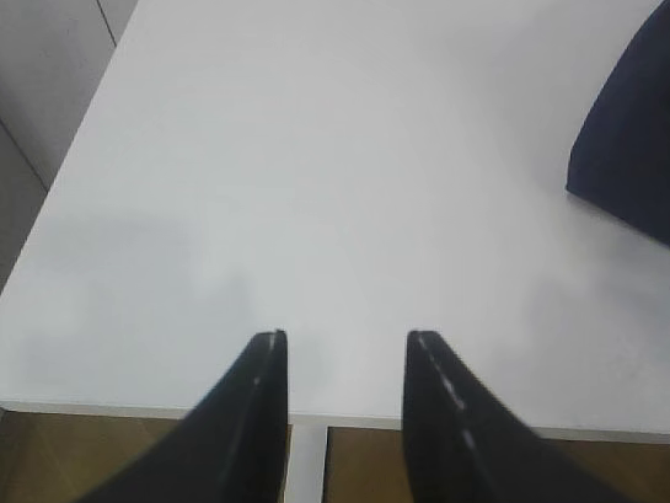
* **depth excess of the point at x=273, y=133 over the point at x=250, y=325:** 3.8 inches.
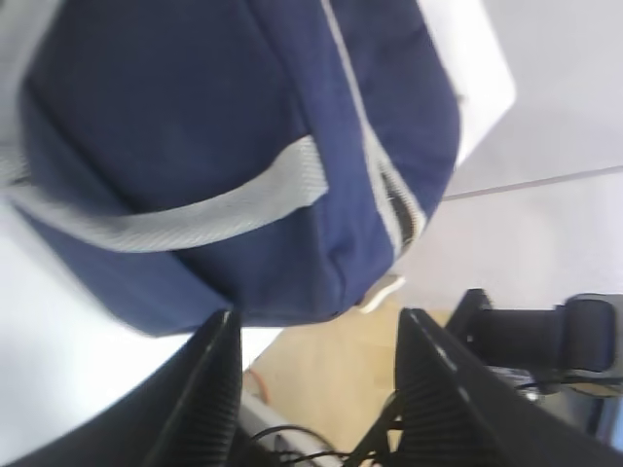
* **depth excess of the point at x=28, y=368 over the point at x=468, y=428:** 8.1 inches.
